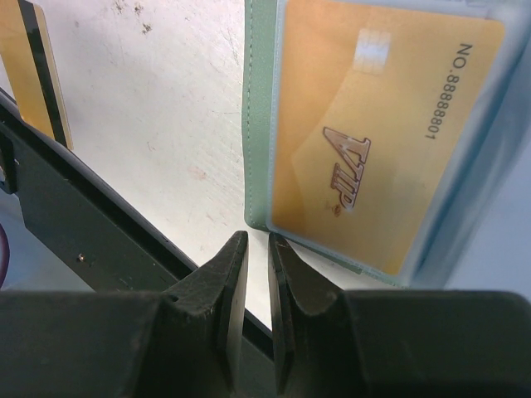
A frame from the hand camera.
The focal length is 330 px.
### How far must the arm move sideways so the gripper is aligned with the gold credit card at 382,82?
right: 36 millimeters

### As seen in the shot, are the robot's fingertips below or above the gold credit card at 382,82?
below

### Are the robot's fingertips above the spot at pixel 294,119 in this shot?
no

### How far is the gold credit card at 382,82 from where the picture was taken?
90 millimeters

